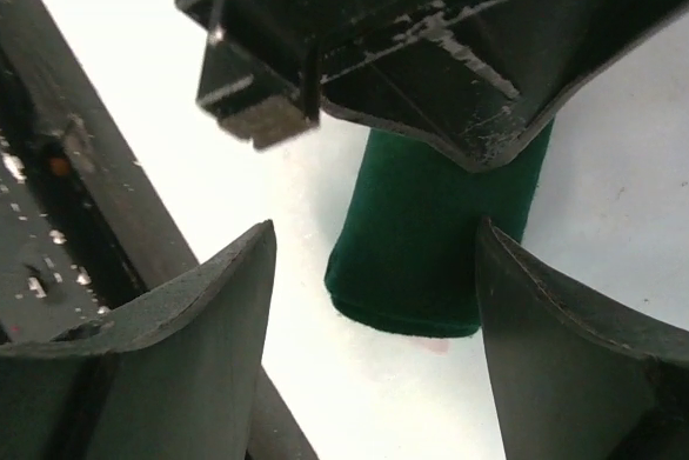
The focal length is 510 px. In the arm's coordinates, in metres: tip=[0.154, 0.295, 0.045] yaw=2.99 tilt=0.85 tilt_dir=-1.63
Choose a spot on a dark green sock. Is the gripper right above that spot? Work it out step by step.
Dark green sock: at (401, 268)
Where the gripper would land: (374, 235)
Offset right in the image ~ 0.008 m
Offset up in the image ~ -0.009 m
Image right, in the arm's axes = (cos(yaw), sin(yaw)) = (cos(2.99), sin(2.99)) = (-0.989, 0.151)
Image up, in the arm's axes = (-sin(yaw), cos(yaw)) = (-0.151, -0.989)
Move = offset right * image right + offset up * image up = 0.008 * (-0.989, 0.151) + (-0.009) * (-0.151, -0.989) = (-0.007, 0.010) m
Goal = tip + move = (0.154, 0.295) + (-0.007, 0.010) = (0.147, 0.305) m
Distance to move = sqrt((-0.007)**2 + 0.010**2) = 0.012 m
Lined up (within 0.02 m)? 0.012 < 0.02, so yes
